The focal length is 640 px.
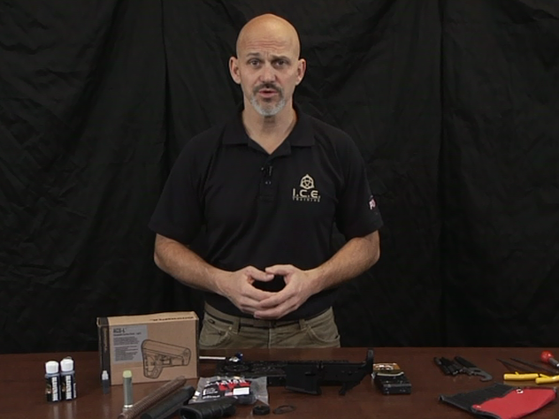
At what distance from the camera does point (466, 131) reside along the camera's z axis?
9.11 feet

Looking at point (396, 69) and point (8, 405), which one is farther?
point (396, 69)

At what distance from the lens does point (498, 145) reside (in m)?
2.77

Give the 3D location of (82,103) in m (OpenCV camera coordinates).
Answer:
(-0.82, -0.44, 2.71)

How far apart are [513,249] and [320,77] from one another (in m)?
1.13

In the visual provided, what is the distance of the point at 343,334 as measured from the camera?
113 inches

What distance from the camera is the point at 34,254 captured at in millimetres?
2763

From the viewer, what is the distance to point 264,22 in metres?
2.13

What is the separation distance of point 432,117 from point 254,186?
3.43 feet

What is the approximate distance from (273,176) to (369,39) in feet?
3.15

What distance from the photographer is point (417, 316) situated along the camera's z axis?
2.87 metres

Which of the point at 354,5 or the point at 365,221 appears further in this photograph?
the point at 354,5

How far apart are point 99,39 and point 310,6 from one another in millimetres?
889

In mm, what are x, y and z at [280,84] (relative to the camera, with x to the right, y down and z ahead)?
(5, -410, 2103)

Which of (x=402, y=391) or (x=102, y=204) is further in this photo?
(x=102, y=204)

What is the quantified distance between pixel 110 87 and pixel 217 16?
545 mm

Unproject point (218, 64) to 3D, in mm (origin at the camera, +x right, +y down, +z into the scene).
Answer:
(-261, -619, 2740)

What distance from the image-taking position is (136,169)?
2755mm

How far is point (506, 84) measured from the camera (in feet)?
8.99

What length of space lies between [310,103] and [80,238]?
1.14 m

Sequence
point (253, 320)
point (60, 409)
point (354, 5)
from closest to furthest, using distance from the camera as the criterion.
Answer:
1. point (60, 409)
2. point (253, 320)
3. point (354, 5)

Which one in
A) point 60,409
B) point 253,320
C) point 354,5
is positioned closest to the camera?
point 60,409

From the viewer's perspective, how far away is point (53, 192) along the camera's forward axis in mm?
2739
